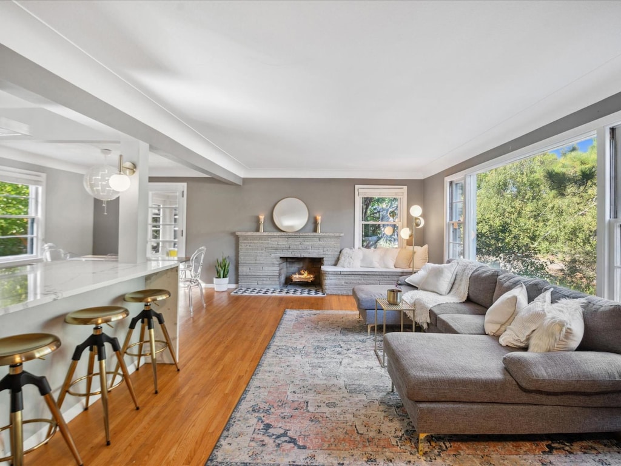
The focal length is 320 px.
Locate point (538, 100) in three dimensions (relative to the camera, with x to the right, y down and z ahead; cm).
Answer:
(197, -115, 274)

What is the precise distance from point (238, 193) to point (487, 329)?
5.24 m

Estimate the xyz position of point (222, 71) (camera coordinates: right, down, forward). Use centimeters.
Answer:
(-65, -118, 233)

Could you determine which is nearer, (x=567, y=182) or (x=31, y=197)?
(x=567, y=182)

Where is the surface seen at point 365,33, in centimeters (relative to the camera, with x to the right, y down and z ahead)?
(32, -116, 184)

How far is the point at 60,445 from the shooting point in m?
1.84

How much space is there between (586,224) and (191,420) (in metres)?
3.66

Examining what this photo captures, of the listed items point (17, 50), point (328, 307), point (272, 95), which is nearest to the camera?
point (17, 50)

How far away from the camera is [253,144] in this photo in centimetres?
446

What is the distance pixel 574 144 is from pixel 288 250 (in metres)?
4.65

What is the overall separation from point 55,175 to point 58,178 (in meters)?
0.08

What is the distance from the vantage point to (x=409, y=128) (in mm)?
3641

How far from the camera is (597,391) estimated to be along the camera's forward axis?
5.81 feet

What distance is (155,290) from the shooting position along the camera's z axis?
2.69 metres

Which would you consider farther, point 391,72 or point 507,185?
point 507,185

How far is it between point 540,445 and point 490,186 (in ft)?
11.0

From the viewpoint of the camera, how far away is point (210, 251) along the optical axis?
661cm

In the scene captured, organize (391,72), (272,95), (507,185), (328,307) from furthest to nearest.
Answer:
(328,307) > (507,185) > (272,95) > (391,72)

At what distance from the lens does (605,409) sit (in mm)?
1826

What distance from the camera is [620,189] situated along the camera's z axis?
2.42 meters

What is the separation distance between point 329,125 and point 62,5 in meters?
2.47

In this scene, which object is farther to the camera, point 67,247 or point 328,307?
point 67,247

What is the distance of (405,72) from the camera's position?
231 centimetres
